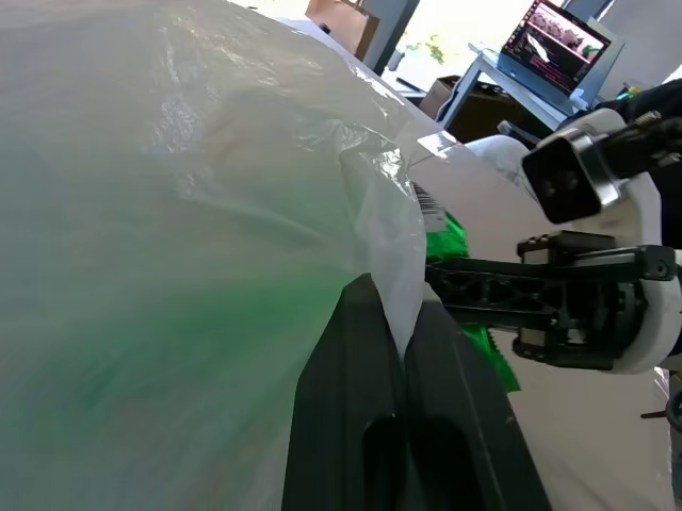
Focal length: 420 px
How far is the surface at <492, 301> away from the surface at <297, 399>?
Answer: ~4.2in
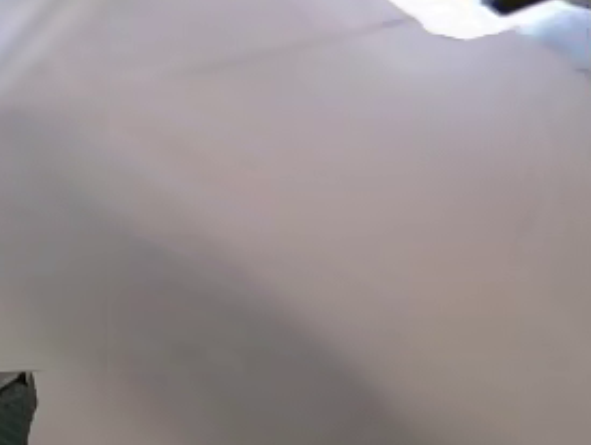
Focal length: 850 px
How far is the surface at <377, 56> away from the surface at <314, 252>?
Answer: ~7.9in
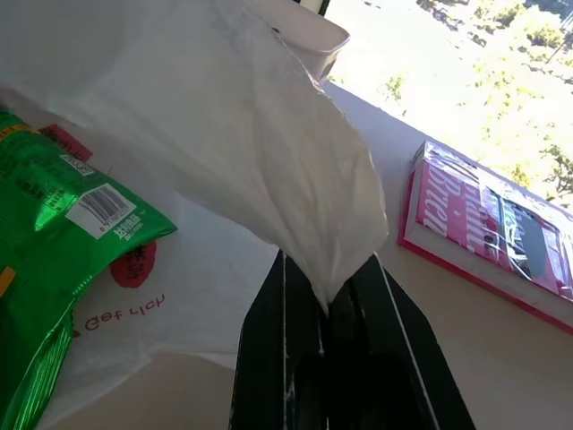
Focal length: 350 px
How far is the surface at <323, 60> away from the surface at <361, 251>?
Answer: ~11.9in
